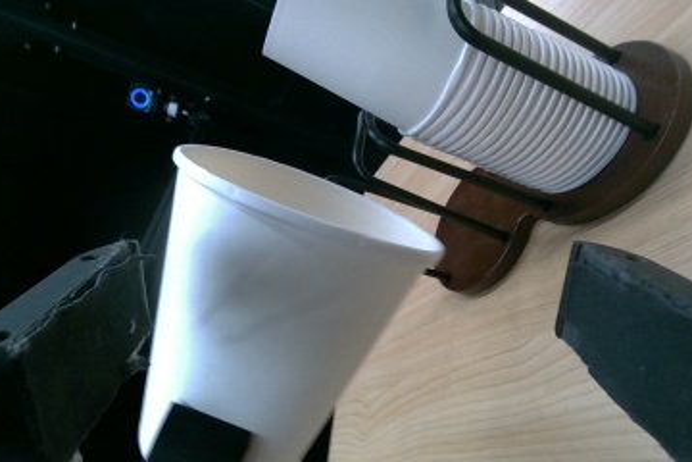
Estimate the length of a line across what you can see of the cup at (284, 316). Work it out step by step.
Actual size ≈ 6.0 cm
Opposite edges: (160, 300), (381, 329)
Size in the image = √((381 - 160)² + (329 - 300)²) = 223 px
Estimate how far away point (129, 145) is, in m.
1.58
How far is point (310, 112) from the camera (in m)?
1.54
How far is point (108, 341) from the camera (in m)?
0.07
